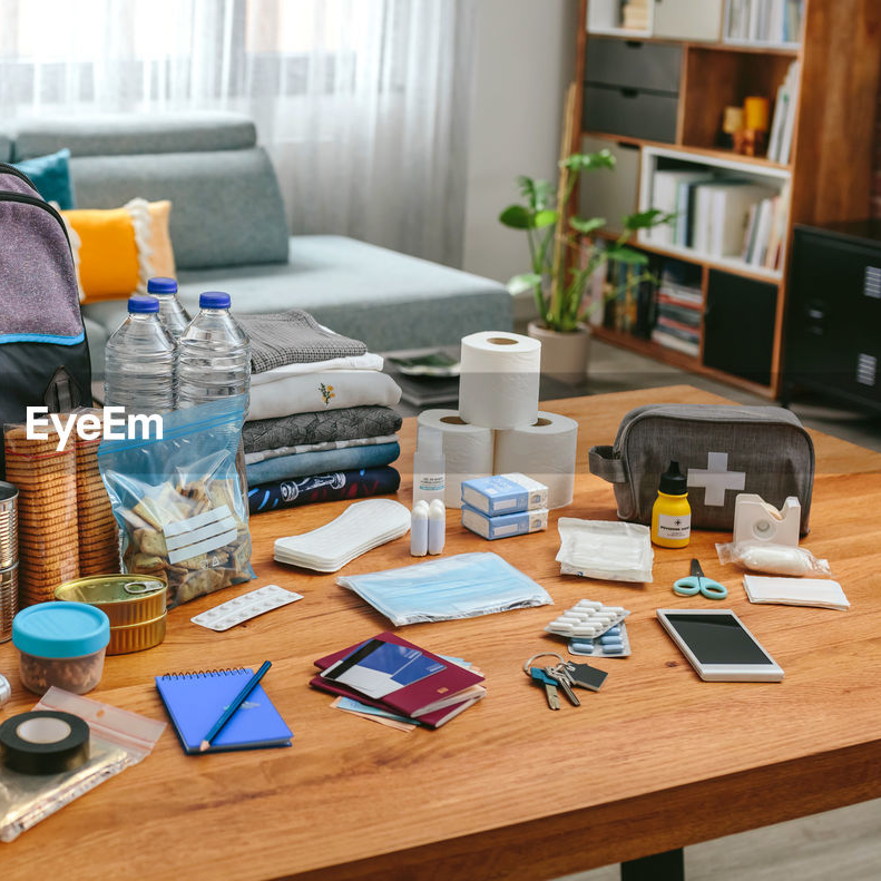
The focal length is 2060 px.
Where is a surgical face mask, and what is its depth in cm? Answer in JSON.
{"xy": [447, 587], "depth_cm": 205.6}
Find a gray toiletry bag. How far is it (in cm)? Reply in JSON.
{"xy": [707, 458], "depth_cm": 221.4}
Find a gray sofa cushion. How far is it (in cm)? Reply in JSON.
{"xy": [349, 295], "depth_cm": 460.3}
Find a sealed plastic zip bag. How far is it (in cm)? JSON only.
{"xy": [33, 764], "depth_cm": 171.9}
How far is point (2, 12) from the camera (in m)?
5.14
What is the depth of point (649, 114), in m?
5.52
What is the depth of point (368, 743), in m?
1.79
